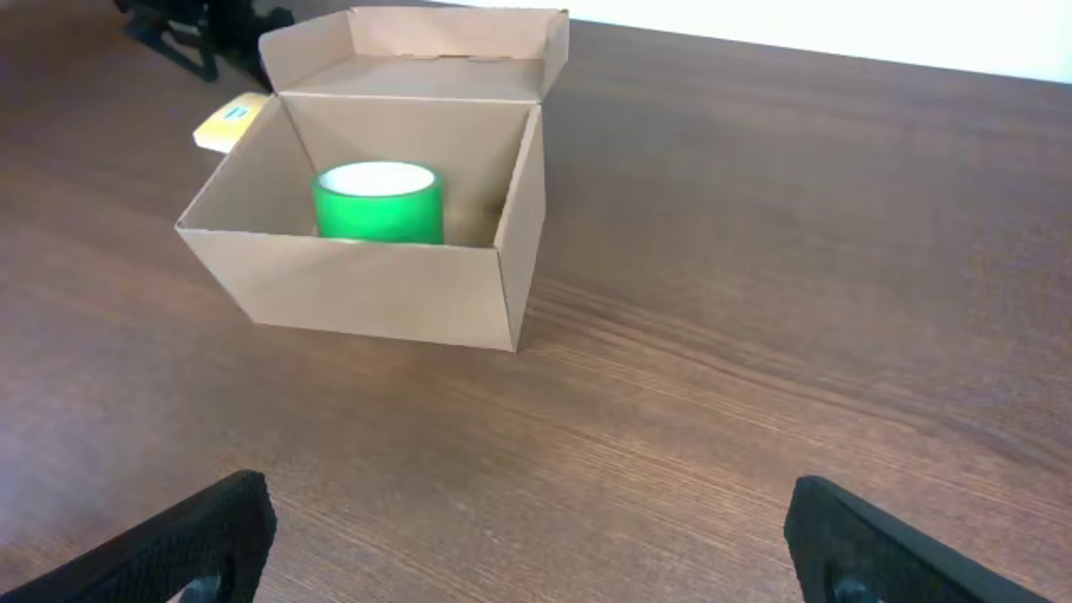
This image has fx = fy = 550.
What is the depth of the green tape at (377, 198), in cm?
35.1
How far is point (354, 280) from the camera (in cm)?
32.6
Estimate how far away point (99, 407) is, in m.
0.35
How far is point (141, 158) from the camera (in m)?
0.52
